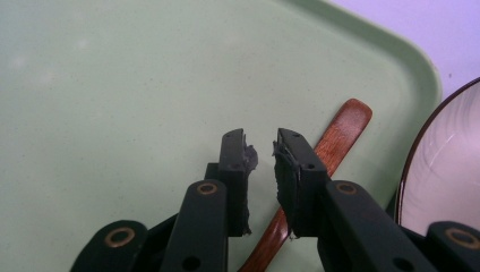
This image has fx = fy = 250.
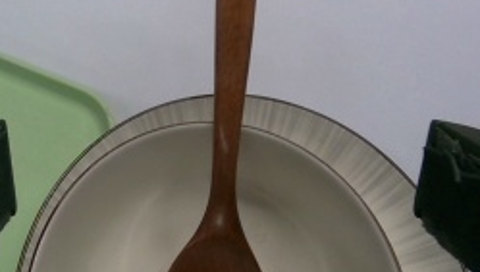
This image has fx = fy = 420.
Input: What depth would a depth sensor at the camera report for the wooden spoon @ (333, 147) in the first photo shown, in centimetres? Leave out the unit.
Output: 12.7
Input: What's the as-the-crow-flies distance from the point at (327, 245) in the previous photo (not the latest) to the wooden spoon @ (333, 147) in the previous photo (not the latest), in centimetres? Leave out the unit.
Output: 6.8
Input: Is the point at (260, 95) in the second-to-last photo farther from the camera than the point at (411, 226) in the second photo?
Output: No.
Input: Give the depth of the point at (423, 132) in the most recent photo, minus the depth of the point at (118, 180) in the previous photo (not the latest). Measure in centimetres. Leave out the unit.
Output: 12.4
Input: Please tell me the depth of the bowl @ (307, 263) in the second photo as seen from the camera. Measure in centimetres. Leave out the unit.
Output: 18.1
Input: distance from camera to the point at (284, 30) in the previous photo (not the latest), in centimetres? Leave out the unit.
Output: 15.9
